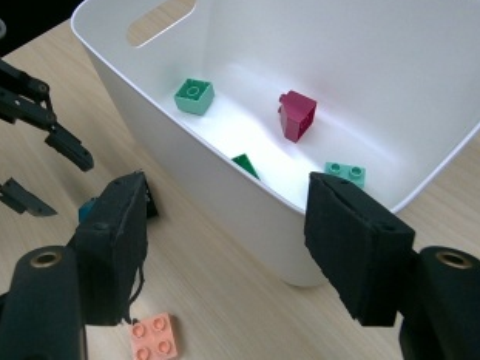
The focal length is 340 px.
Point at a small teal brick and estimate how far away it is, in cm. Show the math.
Location: (193, 96)
Edges: (178, 92), (211, 100)
Apparent size = √((211 - 178)² + (100 - 92)²) = 34 px
True size ≈ 3.7 cm
Distance = focal length · true size / apparent size = 340 · 3.7 / 34 = 37.0 cm
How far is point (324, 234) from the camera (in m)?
0.089
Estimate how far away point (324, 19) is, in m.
0.285
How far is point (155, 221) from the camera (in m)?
0.314
